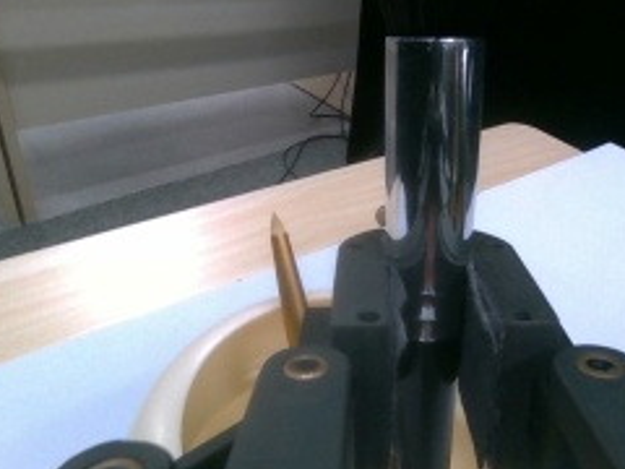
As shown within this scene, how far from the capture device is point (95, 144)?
1.580 metres

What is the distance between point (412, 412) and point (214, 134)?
175.8cm

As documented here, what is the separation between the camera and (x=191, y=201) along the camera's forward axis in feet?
5.185

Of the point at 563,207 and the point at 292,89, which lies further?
the point at 292,89

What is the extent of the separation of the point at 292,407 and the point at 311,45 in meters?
1.742

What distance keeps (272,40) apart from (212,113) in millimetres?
326

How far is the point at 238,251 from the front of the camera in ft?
1.181

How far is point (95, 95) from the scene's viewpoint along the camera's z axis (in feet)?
4.431

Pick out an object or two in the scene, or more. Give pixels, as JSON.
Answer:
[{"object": "pen", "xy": [433, 175]}]

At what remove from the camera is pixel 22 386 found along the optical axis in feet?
0.794

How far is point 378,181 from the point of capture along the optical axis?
452mm

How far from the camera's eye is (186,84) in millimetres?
1494

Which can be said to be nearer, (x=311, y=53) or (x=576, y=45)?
(x=576, y=45)

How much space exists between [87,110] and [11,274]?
1133 millimetres

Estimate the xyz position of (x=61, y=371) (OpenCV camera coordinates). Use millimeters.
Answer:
(-106, 58, 250)

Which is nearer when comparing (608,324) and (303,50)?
(608,324)

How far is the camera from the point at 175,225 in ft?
1.241

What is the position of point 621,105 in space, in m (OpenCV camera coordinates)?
(0.582, -0.244, 1.012)
